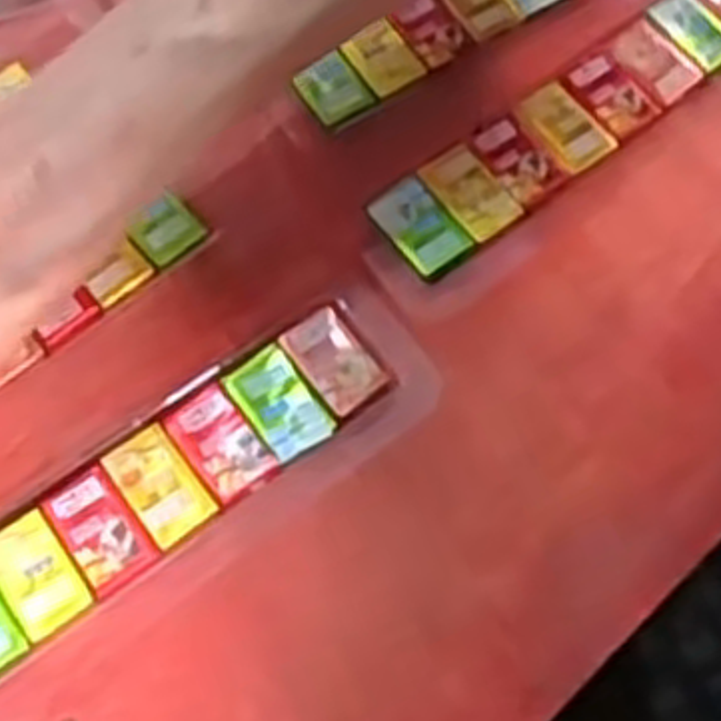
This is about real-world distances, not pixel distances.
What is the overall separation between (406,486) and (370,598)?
27 mm

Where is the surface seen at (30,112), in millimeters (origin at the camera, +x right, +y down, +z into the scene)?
(-70, -52, 275)

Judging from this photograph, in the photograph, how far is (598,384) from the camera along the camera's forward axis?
33.9 cm

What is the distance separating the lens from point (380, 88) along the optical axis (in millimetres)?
359

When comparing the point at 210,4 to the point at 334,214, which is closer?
the point at 210,4

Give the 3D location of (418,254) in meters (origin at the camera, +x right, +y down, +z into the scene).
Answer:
(0.014, -0.027, 0.340)

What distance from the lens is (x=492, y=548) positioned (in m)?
0.325

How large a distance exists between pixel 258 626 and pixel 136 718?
3.3cm

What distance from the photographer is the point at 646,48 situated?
372 mm

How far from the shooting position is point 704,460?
1.109ft

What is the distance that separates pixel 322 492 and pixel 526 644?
57mm

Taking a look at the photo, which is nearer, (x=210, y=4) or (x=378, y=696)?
(x=210, y=4)

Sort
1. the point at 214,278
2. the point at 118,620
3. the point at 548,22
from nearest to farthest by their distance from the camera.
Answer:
the point at 118,620 → the point at 214,278 → the point at 548,22

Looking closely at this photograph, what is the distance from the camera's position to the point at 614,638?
0.321 m

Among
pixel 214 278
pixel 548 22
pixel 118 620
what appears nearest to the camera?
pixel 118 620

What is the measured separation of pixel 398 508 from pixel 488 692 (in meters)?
0.044

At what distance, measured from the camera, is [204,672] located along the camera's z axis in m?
0.304

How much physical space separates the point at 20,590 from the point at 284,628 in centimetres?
5.9

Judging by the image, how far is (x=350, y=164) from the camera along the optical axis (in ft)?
1.140

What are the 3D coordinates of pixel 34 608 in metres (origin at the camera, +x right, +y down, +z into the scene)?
(-0.071, 0.054, 0.297)

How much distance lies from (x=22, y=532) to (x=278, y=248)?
0.308 feet

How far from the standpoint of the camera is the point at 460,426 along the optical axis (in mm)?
332

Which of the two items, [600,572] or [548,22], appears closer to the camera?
[600,572]
